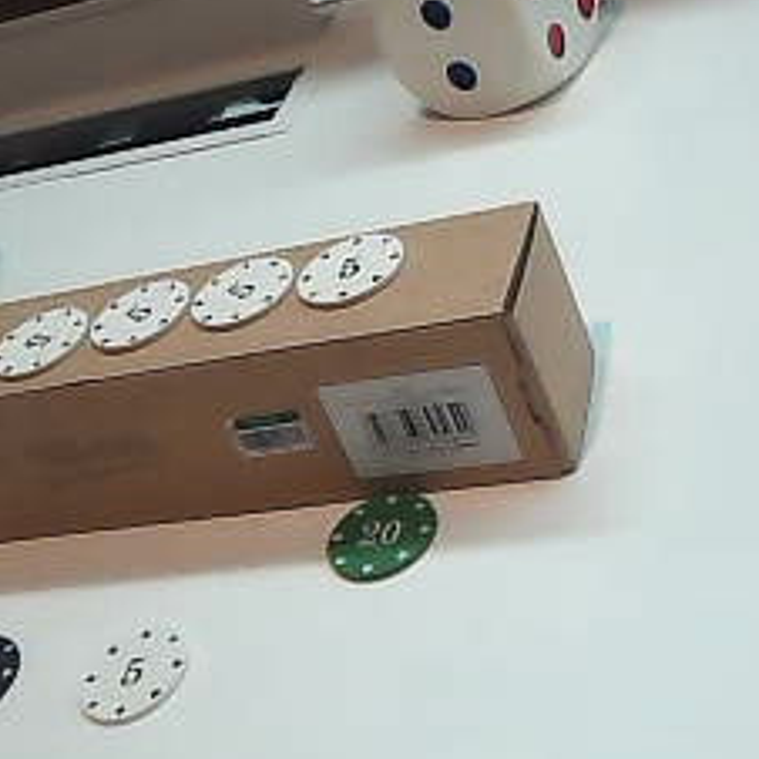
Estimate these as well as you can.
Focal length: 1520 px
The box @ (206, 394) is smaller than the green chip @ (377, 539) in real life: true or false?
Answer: False
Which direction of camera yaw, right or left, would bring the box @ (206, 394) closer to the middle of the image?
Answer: Left
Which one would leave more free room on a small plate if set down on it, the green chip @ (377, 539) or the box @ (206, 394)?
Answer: The green chip
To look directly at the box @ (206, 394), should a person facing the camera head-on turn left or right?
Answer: Right
